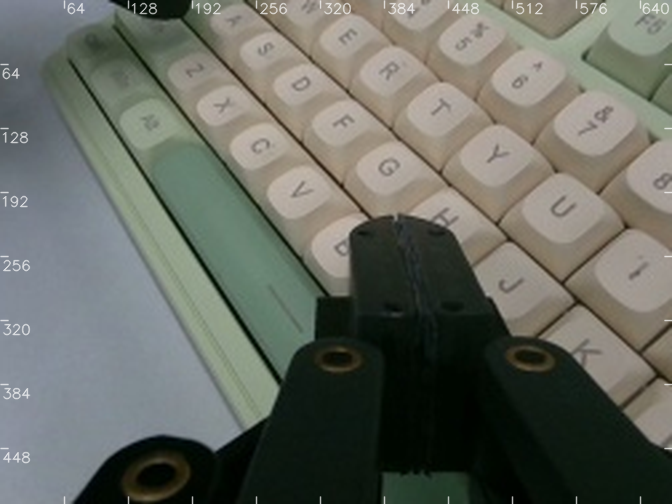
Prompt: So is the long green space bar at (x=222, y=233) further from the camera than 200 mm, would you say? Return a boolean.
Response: false

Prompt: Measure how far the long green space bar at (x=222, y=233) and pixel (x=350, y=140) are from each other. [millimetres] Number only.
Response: 37

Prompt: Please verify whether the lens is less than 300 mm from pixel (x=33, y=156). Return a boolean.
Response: true

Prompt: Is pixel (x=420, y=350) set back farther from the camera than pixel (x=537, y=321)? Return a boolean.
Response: false

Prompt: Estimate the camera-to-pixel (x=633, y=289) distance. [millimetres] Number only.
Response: 105

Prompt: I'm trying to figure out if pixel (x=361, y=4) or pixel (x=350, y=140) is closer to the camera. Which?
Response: pixel (x=350, y=140)

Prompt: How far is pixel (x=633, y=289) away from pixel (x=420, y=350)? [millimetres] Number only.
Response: 57

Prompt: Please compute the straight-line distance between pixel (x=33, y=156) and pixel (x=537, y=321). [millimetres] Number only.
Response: 179

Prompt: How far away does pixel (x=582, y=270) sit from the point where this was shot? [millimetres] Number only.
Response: 111

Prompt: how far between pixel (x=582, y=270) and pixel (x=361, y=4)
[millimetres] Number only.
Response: 98

